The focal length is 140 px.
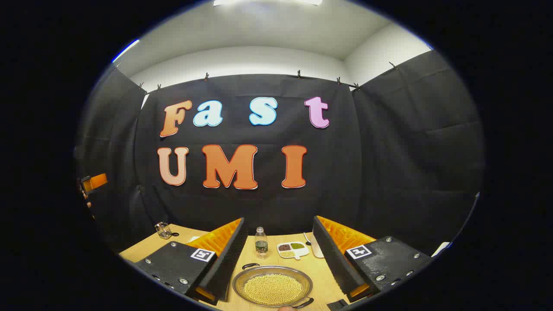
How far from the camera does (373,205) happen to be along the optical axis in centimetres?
75.1

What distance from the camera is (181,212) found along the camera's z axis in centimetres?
67.3

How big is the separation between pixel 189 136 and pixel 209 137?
0.138 meters

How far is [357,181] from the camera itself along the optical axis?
0.890 m

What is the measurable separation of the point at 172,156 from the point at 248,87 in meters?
0.731

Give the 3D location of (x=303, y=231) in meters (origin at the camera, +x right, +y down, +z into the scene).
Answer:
(0.176, 0.564, 0.813)

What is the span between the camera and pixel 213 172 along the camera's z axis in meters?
0.747

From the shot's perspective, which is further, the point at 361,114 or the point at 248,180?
the point at 361,114

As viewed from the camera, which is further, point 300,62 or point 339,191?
point 300,62

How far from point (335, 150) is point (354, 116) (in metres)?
0.407

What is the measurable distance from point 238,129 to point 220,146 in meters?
0.157

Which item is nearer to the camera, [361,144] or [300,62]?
[361,144]

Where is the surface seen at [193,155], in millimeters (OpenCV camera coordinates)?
(-506, -22, 729)

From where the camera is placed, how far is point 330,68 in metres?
1.187

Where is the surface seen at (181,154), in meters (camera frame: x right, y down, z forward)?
(-0.588, -0.032, 0.703)

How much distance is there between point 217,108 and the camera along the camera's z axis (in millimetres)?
783

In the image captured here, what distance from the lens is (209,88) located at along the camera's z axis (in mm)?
799

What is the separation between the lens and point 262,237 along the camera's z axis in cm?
48.9

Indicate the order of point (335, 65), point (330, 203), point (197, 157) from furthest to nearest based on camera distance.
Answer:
point (335, 65) > point (330, 203) > point (197, 157)

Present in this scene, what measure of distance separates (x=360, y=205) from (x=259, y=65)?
1.701 meters

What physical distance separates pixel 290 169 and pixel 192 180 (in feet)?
2.011

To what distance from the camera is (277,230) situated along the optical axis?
796mm

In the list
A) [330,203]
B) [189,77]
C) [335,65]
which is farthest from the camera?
[335,65]
